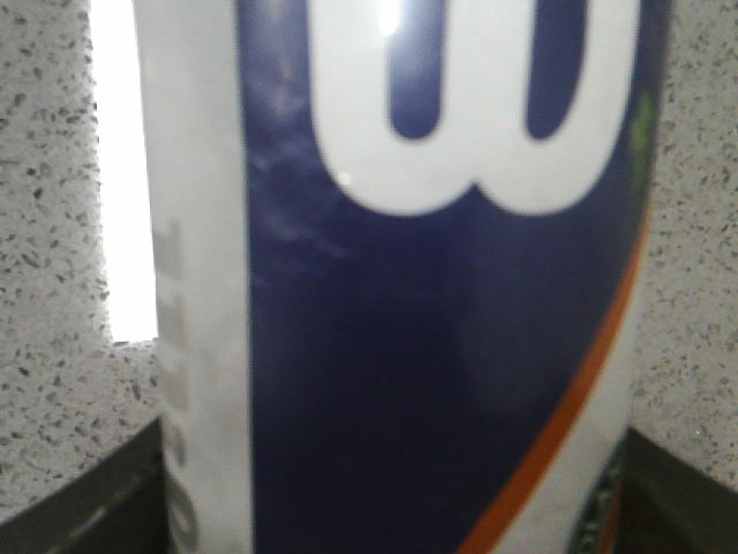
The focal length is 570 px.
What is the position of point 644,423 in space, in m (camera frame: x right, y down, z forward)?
(0.085, 0.048, 0.174)

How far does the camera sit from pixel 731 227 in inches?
7.03

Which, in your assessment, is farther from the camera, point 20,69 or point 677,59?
point 677,59

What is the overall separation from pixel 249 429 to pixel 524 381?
0.099ft

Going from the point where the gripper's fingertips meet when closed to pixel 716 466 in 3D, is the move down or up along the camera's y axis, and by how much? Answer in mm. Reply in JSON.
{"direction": "down", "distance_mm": 32}

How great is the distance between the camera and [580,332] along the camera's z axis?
0.06 m

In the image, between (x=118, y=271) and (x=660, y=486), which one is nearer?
(x=660, y=486)

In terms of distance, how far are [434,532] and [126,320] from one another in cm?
10.9

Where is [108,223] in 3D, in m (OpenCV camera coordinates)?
(-0.065, -0.010, 0.145)

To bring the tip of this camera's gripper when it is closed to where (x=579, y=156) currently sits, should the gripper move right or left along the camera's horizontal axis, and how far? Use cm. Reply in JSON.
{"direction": "right", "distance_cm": 1.9}

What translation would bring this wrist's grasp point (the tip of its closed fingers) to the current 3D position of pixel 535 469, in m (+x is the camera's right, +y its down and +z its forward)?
(0.016, -0.009, -0.053)

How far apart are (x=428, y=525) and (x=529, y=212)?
1.40 inches

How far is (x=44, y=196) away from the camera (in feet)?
0.47

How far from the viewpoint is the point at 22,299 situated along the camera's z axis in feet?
0.47

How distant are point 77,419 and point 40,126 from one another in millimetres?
74

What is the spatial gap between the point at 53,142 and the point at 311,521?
122mm

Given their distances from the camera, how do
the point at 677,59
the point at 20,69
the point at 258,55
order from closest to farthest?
1. the point at 258,55
2. the point at 20,69
3. the point at 677,59

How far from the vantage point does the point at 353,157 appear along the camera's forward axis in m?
0.06

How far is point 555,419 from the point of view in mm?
64

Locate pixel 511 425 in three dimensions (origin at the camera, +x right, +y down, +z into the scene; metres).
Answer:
(0.016, 0.018, 0.062)

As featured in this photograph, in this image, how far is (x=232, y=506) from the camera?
0.06 metres

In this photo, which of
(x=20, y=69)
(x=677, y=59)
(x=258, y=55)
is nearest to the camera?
(x=258, y=55)

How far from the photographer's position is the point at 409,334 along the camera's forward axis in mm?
58

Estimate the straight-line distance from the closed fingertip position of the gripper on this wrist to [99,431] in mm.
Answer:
77

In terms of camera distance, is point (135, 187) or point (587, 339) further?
point (135, 187)

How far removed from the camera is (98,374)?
14.5cm
